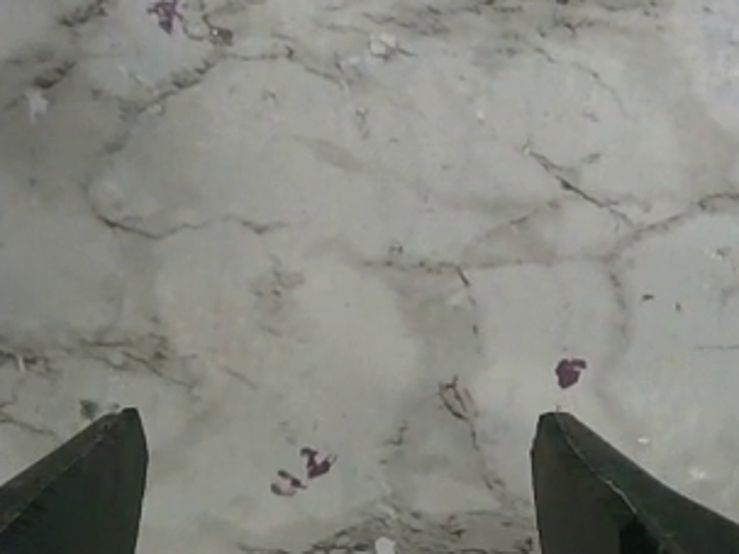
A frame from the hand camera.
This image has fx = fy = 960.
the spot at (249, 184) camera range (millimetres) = 275
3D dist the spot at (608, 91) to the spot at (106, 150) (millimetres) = 143
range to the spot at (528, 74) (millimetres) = 264
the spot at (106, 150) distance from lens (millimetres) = 278
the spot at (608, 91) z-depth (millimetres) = 262
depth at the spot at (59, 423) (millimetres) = 291
